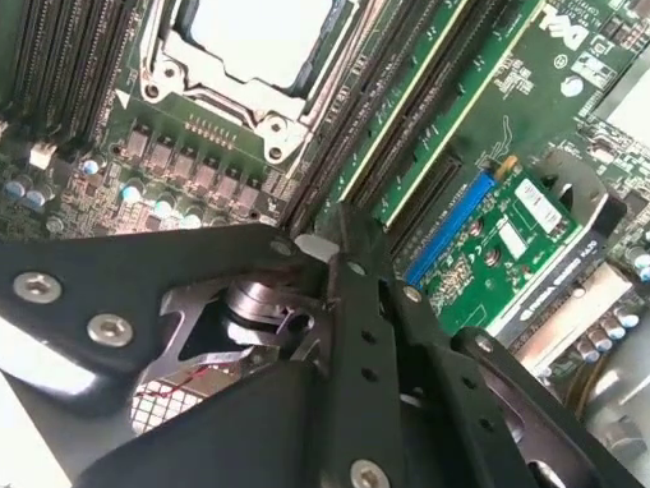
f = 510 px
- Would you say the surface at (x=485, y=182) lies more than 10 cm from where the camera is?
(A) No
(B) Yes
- B
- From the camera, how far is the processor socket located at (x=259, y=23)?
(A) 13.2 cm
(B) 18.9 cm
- B
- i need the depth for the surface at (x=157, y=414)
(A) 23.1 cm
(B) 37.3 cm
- A
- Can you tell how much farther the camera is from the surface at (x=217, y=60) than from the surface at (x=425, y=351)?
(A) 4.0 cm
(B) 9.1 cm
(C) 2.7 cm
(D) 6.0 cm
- B
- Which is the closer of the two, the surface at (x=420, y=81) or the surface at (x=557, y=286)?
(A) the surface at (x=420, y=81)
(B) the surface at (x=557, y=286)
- B
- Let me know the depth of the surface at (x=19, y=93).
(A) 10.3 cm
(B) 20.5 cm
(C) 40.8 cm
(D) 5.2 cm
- B
